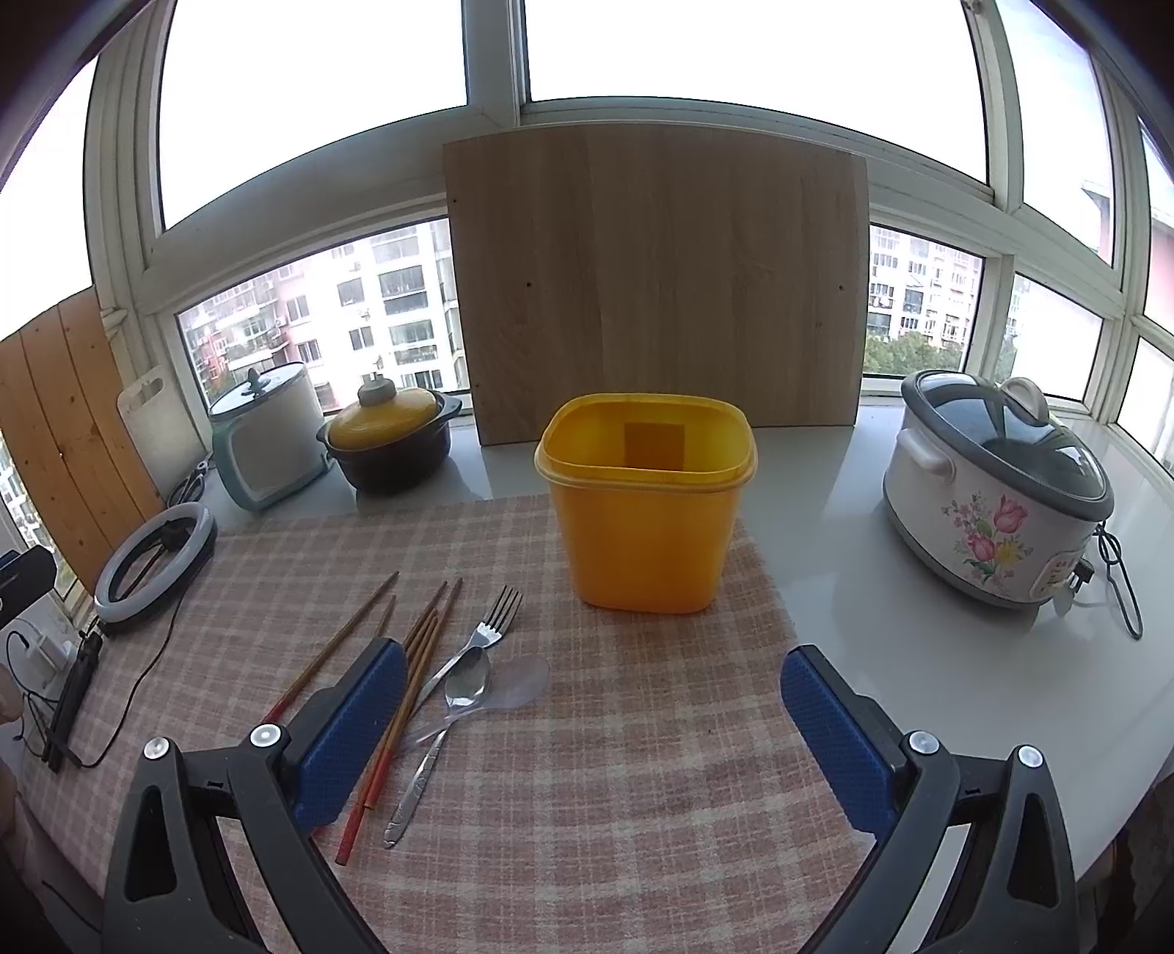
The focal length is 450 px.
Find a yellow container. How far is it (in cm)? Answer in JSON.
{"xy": [646, 475], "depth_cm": 26.3}
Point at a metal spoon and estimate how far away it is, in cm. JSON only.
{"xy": [467, 680], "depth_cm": 31.4}
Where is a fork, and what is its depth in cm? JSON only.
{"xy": [495, 621], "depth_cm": 35.9}
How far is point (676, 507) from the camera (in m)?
0.27
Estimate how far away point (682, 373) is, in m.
0.56
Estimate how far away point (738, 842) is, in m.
0.20
